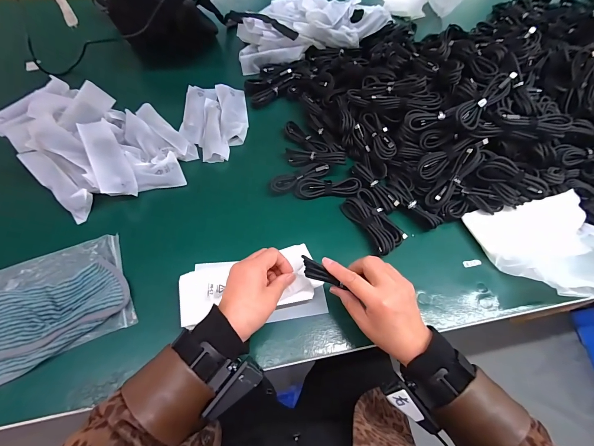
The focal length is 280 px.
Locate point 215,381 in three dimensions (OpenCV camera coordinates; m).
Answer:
(-0.086, 0.169, 0.301)

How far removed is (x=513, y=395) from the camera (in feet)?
3.721

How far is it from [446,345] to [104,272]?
1.499ft

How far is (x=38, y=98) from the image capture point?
20.62 inches

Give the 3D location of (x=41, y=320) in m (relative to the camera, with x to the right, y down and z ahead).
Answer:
(-0.336, 0.128, 0.375)

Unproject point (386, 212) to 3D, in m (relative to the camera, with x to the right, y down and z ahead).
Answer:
(0.151, -0.017, 0.477)

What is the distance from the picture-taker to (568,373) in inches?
41.82

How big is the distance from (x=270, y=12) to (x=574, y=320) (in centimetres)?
153.4

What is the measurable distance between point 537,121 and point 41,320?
75.5 centimetres

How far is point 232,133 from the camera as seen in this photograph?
535mm

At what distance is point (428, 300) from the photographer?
1.368ft

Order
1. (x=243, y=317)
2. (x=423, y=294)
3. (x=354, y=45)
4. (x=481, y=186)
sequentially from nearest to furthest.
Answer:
(x=243, y=317) < (x=423, y=294) < (x=481, y=186) < (x=354, y=45)

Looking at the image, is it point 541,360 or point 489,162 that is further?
point 541,360

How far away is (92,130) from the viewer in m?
0.487

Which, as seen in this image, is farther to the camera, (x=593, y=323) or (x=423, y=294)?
(x=593, y=323)

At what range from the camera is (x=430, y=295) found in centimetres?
42.1

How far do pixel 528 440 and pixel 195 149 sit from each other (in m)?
0.598

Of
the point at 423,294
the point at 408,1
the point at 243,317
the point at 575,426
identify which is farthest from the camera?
the point at 575,426

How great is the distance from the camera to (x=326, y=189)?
1.618 feet

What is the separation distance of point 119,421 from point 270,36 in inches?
27.57

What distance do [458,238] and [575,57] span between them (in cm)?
34.5

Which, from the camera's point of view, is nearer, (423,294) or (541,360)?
(423,294)

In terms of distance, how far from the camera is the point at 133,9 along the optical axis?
22.06 inches
